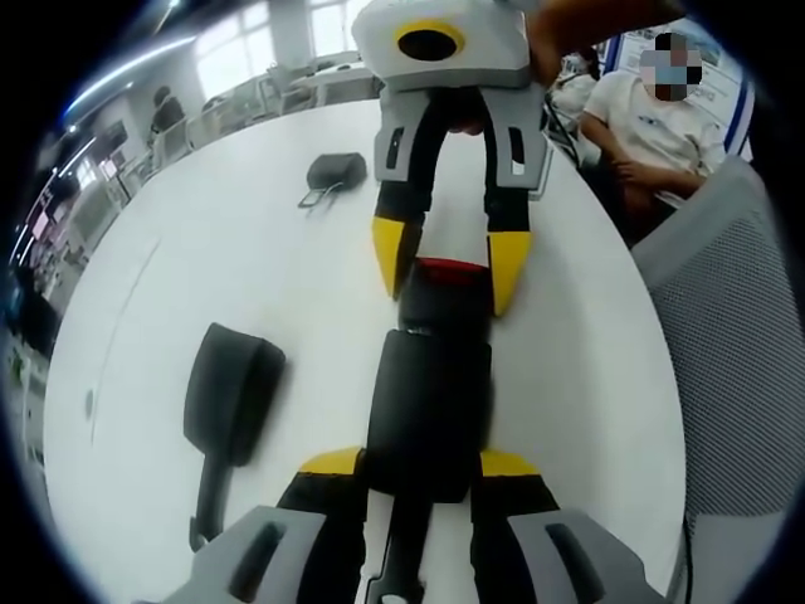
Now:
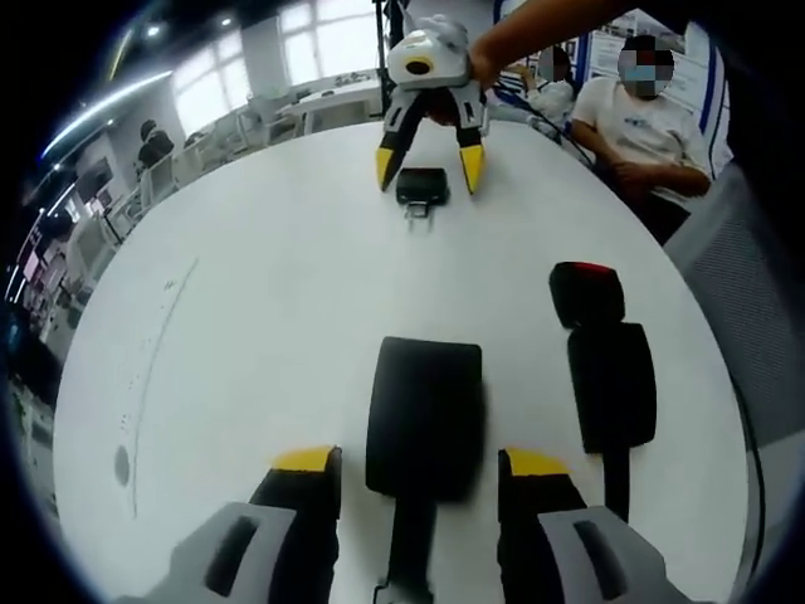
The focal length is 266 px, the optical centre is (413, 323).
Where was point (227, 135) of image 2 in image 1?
[245, 101]
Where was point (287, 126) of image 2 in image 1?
[303, 97]
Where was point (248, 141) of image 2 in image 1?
[267, 108]
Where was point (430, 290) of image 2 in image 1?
[283, 275]
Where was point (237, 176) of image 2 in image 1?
[217, 155]
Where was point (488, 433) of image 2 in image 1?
[271, 415]
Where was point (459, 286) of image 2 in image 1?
[309, 272]
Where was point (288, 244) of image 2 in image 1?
[215, 228]
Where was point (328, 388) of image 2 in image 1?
[192, 350]
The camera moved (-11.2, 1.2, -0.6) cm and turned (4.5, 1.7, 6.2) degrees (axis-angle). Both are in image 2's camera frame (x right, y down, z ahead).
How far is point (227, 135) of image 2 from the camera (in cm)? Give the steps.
Match in image 1: (245, 101)
Lens distortion: too large to triangulate
Estimated depth ≈ 232.8 cm
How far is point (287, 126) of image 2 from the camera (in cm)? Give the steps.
Match in image 1: (303, 97)
Lens distortion: too large to triangulate
Estimated depth ≈ 177.1 cm
